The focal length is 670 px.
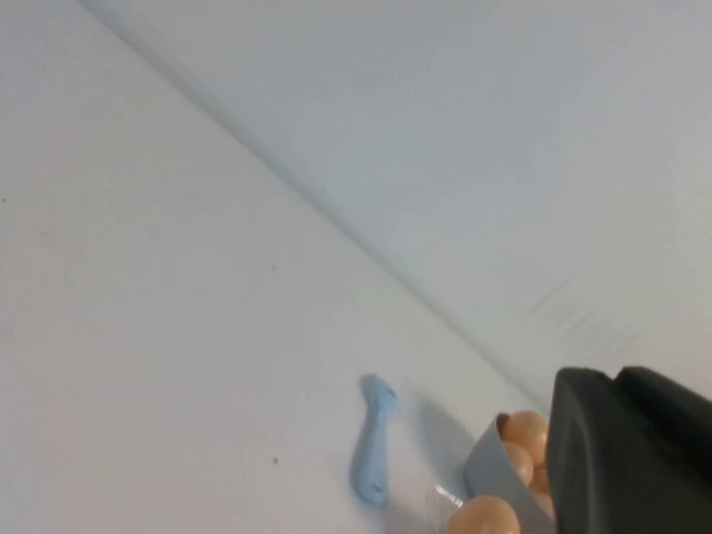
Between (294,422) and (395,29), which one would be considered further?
(395,29)

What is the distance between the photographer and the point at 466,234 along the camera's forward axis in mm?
831

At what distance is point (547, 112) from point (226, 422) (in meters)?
0.545

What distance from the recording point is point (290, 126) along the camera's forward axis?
78.3cm

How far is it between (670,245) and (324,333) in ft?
1.608

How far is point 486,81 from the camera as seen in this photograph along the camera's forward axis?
751 millimetres

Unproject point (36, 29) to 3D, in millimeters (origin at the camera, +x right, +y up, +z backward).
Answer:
(-297, 225, -628)

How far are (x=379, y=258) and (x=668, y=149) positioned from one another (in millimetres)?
353

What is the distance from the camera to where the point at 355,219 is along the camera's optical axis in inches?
32.54

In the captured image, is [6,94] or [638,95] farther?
[638,95]

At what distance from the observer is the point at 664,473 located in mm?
81

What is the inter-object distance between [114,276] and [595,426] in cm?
37.0

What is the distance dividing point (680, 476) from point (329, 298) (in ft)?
1.828

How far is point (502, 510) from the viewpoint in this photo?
413mm

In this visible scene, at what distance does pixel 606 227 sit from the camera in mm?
820

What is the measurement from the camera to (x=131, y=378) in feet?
1.167

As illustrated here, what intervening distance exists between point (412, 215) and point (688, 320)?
1.249 ft

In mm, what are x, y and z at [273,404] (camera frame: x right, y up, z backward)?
(-54, -83, -429)

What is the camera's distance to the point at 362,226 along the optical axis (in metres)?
0.831

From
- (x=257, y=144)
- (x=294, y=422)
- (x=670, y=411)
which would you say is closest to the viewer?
(x=670, y=411)

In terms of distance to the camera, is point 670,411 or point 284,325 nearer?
point 670,411

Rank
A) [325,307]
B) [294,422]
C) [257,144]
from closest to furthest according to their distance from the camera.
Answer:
1. [294,422]
2. [325,307]
3. [257,144]

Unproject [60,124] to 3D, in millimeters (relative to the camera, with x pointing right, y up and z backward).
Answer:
(-226, 114, -518)
